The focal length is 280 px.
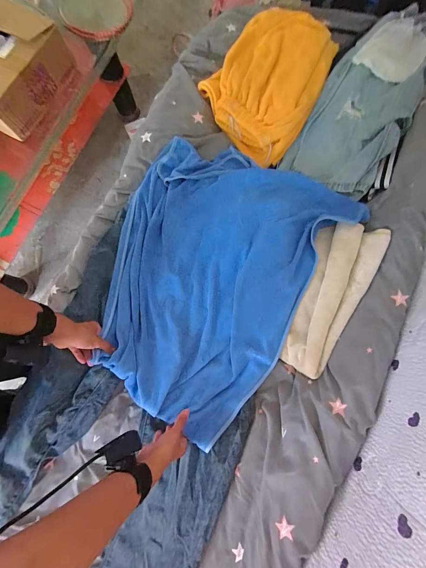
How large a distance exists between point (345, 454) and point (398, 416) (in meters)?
0.111

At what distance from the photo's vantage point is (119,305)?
64.7 cm

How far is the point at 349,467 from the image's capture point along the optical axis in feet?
1.607

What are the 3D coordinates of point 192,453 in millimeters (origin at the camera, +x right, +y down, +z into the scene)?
(-44, 359, 602)

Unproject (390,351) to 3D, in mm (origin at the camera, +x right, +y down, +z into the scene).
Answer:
(322, 124, 517)

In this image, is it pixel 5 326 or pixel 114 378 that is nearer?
pixel 5 326

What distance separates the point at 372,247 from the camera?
594 millimetres

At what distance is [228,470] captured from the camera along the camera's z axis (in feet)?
1.837

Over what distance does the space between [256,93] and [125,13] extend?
58.0 cm

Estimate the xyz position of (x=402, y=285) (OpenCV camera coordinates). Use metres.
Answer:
(0.367, 0.003, 0.551)

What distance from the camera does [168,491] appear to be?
59.6 centimetres

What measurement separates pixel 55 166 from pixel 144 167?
51.3cm

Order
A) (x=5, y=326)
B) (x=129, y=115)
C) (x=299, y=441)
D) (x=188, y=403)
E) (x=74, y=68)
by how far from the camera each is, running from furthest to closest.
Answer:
(x=129, y=115)
(x=74, y=68)
(x=188, y=403)
(x=299, y=441)
(x=5, y=326)

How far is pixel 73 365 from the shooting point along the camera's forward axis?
0.599m

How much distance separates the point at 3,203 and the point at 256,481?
3.695 feet

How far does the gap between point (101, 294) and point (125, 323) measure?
85 mm

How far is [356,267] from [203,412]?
444 millimetres

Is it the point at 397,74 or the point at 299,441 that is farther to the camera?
the point at 397,74

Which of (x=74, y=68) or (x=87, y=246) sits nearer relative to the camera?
(x=87, y=246)

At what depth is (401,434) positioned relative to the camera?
0.429 metres

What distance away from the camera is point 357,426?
0.491 metres

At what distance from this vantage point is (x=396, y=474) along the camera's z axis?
1.322 feet

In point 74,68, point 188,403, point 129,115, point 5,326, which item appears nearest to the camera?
point 5,326
